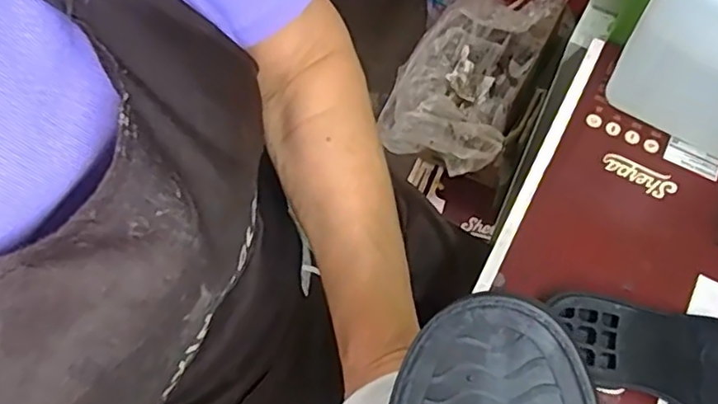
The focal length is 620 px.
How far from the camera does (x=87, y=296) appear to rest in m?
0.220

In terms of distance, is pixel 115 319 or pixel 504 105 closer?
pixel 115 319

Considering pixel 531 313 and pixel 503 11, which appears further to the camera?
pixel 503 11

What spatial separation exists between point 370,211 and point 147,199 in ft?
0.483

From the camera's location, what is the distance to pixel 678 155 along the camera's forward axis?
19.11 inches

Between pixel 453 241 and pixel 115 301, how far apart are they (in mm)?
395

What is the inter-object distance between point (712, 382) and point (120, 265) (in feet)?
1.276

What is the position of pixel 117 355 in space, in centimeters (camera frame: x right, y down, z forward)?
(-8.2, 5.3, 22.7)

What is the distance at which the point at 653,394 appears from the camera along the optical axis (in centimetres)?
40.3

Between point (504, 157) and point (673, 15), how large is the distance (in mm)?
686

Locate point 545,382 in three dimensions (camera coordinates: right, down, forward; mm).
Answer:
(63, 61, 202)

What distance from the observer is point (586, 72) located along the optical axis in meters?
0.540

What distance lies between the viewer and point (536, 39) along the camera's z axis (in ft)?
4.075

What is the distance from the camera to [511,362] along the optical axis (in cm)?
20.5

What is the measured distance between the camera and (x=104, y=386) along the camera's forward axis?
230mm

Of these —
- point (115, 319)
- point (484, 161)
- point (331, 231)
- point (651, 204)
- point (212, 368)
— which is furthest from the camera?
point (484, 161)

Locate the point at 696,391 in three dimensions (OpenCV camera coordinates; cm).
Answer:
(23.4, 13.1, 40.3)

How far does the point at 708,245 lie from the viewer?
0.451 m

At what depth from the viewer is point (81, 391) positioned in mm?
224

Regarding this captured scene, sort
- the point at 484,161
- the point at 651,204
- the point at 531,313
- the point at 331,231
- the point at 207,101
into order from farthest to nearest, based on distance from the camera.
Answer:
the point at 484,161 → the point at 651,204 → the point at 331,231 → the point at 207,101 → the point at 531,313

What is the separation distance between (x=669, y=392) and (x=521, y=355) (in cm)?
26.6

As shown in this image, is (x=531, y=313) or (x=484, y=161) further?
(x=484, y=161)

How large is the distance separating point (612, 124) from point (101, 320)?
41.8 cm
